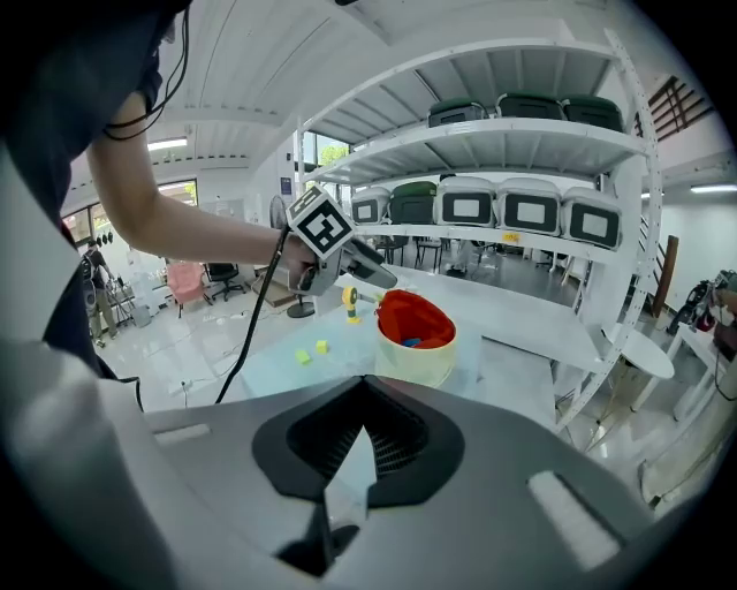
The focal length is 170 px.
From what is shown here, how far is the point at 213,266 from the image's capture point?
8.777ft

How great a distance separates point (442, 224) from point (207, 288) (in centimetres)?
406.4

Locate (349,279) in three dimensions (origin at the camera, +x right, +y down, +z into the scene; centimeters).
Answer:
(-13.9, -9.4, 135.7)

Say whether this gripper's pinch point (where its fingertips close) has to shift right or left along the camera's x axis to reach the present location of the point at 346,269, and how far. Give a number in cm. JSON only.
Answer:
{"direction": "left", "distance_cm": 2.6}

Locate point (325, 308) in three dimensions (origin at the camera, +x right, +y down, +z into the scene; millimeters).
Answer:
(-402, 162, 1640)

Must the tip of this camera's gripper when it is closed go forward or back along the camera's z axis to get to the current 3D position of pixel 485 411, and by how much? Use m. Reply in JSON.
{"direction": "back", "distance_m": 0.050}

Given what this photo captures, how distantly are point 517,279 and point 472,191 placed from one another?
8.621 ft

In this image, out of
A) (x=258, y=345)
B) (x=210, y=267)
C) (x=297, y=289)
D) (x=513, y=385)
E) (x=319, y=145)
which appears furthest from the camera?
(x=319, y=145)

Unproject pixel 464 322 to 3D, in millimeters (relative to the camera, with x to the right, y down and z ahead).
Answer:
(432, 136, 708)

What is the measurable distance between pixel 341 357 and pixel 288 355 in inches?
7.08

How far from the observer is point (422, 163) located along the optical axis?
38.10 inches

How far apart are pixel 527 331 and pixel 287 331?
2.027 meters

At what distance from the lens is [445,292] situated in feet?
3.324

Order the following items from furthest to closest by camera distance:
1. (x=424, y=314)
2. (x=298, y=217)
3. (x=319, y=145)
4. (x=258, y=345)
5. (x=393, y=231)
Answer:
(x=319, y=145), (x=258, y=345), (x=393, y=231), (x=424, y=314), (x=298, y=217)

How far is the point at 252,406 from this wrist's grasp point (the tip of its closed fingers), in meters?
0.063

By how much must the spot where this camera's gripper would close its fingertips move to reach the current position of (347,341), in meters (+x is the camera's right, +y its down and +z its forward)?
(-0.064, 0.127, 0.499)

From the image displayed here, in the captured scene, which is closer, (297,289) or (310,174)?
(297,289)

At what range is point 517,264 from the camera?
10.312 ft

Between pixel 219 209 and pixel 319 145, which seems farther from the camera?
pixel 319 145

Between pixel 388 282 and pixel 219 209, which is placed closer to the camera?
pixel 388 282

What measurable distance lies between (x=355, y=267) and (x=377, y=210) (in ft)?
2.937

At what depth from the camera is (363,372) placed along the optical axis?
0.465 meters

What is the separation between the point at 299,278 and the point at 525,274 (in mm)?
3826

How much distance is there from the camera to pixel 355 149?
4.723ft

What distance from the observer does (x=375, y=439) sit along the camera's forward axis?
3.45 inches

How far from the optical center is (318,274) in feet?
0.893

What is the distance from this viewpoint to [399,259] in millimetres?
2860
